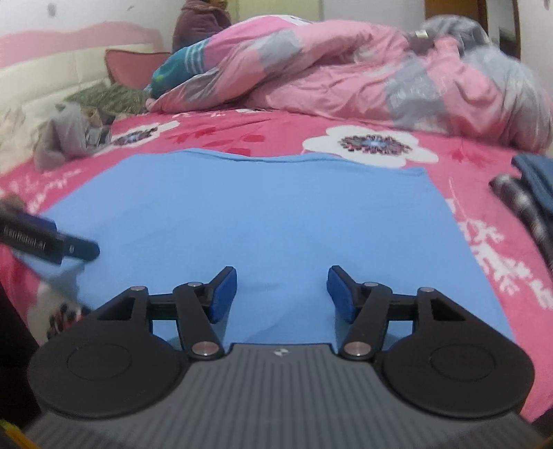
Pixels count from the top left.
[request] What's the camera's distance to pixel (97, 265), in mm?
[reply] About 173 mm from the camera.
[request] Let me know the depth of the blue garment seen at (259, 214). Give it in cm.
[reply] Maybe 23.3 cm.
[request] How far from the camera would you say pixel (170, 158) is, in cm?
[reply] It's 37.4 cm away.
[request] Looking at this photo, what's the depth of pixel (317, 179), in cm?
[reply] Somewhere near 28.9 cm.
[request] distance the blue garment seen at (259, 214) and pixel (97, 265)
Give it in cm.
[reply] About 15.2 cm.
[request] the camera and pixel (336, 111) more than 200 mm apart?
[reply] yes
